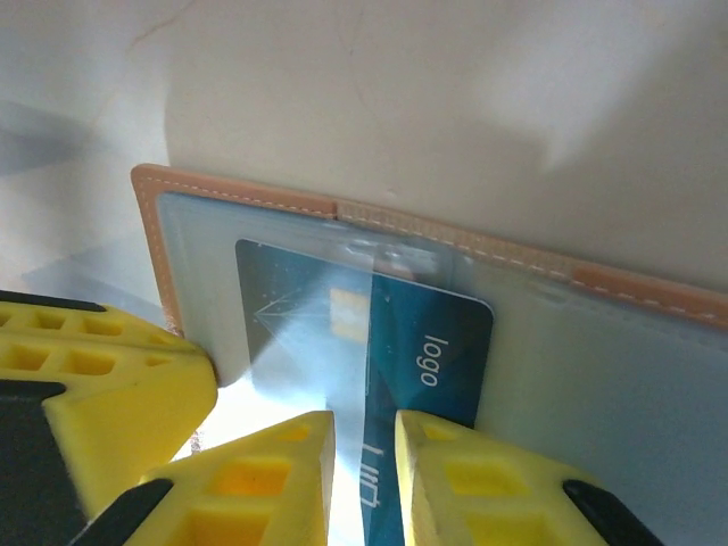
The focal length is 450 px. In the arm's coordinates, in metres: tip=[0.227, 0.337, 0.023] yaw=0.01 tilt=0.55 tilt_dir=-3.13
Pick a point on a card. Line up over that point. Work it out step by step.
Card: at (421, 341)
Going straight down, the gripper lands at: (376, 422)
Error right in the picture ≈ 0.008 m
Error up in the picture ≈ 0.024 m
Picture right, in the arm's axes = (cos(yaw), sin(yaw)) = (cos(0.01), sin(0.01)) = (1.000, 0.010)
Picture up, in the arm's axes = (-sin(yaw), cos(yaw)) = (-0.010, 1.000)
Move = error right × picture right + error up × picture up = 0.008 × (1.000, 0.010) + 0.024 × (-0.010, 1.000) = (0.008, 0.024) m
Goal = tip + move = (0.227, 0.337) + (0.008, 0.024) = (0.235, 0.361) m
Length of the move = √(0.008² + 0.024²) = 0.025 m
Lined up before moving (within 0.02 m)? 0.025 ≥ 0.02, so no
